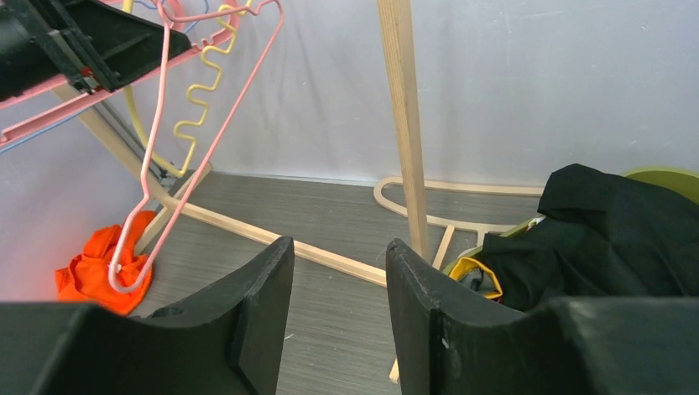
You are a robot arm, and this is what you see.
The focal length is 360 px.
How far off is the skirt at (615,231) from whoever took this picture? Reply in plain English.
The estimated depth of the skirt at (615,231) from the camera is 357 millimetres.
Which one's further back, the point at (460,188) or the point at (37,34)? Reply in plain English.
Between the point at (37,34) and the point at (460,188), the one that lies farther from the camera is the point at (460,188).
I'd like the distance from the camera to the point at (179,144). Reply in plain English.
The point at (179,144) has a depth from the camera of 849 millimetres.
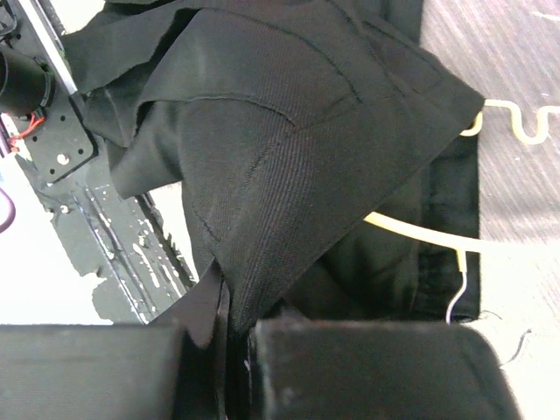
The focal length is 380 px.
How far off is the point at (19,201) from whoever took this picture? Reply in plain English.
The estimated depth of the point at (19,201) from the camera is 391 millimetres.
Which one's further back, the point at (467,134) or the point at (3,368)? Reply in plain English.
Between the point at (3,368) and the point at (467,134), the one that lies farther from the camera is the point at (467,134).
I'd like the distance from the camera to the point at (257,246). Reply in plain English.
The point at (257,246) has a depth from the camera of 108 millimetres.
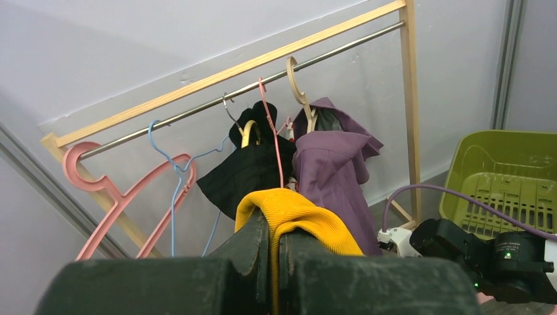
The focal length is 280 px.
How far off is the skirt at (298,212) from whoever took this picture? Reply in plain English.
The estimated depth of the skirt at (298,212) from the camera is 106 millimetres.
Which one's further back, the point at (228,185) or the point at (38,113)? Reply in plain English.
Between the point at (38,113) and the point at (228,185), the one that lies farther from the camera is the point at (38,113).
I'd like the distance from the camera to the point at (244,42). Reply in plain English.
The point at (244,42) has a depth from the camera of 616 millimetres.
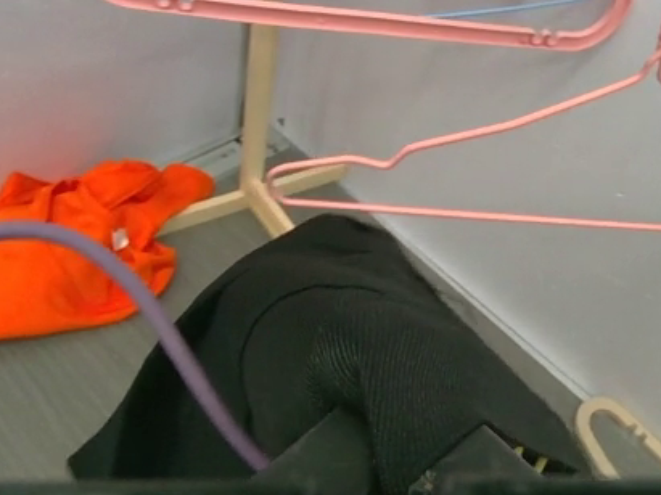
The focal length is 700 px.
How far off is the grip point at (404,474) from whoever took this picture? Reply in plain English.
The estimated depth of the grip point at (404,474) from the camera is 80 millimetres.
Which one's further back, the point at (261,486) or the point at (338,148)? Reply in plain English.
Between the point at (338,148) and the point at (261,486), the one that lies farther from the camera is the point at (338,148).
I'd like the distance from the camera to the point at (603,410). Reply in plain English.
The point at (603,410) has a depth from the camera of 749 millimetres.
